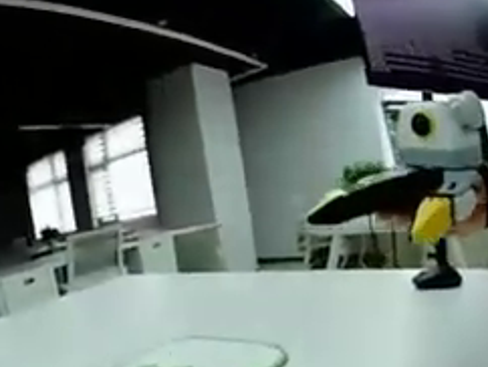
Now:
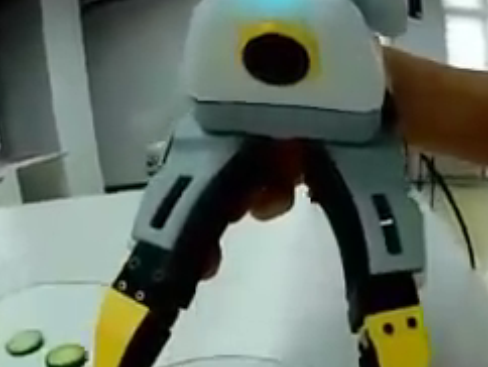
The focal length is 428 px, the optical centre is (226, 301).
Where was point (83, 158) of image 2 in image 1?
[237, 229]
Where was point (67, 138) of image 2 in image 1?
[222, 210]
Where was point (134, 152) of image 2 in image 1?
[285, 225]
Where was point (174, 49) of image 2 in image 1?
[321, 127]
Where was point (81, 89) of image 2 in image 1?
[235, 163]
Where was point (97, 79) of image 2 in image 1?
[250, 154]
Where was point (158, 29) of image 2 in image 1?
[305, 106]
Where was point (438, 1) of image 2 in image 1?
out of view
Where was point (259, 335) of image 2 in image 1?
out of view
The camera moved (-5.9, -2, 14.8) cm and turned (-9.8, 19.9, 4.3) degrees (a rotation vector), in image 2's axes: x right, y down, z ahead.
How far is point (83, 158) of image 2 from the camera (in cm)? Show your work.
In image 1: (237, 229)
Lens distortion: too large to triangulate
Estimated depth ≈ 418.3 cm
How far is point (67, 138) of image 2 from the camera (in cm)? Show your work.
In image 1: (222, 210)
Lens distortion: too large to triangulate
Estimated depth ≈ 389.8 cm
